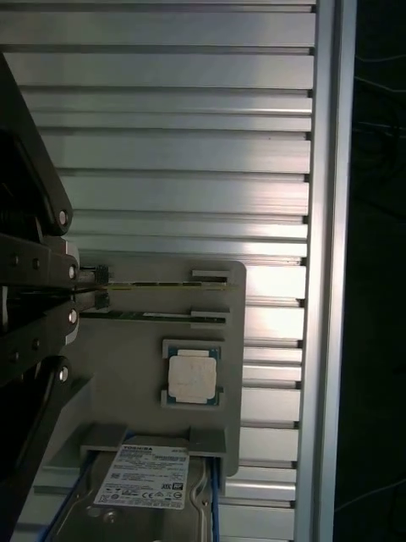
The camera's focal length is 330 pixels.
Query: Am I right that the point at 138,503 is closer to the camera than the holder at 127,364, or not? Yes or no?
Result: Yes.
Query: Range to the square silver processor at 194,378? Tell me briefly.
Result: I'd say 302 millimetres.
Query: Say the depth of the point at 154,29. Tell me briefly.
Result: That's 316 millimetres.
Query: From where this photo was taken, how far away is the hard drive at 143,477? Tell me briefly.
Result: 250 millimetres.
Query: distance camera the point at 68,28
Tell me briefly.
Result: It's roughly 318 millimetres from the lens.
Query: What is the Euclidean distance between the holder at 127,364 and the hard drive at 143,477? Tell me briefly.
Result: I'd say 99 millimetres.
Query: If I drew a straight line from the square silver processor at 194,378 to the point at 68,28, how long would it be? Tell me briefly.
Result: 353 millimetres
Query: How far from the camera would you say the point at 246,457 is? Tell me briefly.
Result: The camera is 324 millimetres from the point at 246,457.
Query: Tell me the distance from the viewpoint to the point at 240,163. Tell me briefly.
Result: It's roughly 317 millimetres from the lens.
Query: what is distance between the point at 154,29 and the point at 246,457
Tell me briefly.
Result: Just about 422 millimetres.
